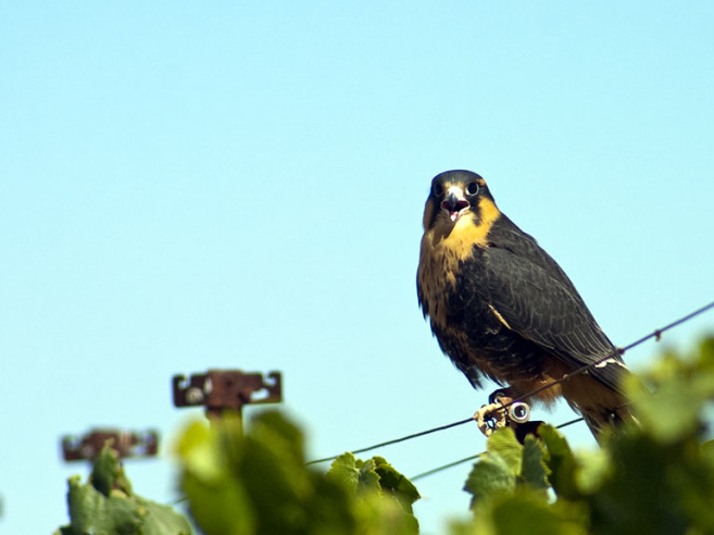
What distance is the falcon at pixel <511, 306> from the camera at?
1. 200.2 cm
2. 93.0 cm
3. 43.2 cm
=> 1.
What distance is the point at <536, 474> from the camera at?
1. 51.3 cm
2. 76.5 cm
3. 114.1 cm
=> 3.
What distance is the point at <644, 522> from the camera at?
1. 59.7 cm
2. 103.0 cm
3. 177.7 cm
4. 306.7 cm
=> 2.
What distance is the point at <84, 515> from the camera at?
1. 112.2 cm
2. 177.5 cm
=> 2.
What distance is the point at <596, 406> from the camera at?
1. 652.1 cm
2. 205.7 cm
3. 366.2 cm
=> 2.
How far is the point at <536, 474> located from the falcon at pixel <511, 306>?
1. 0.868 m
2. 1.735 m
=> 1.
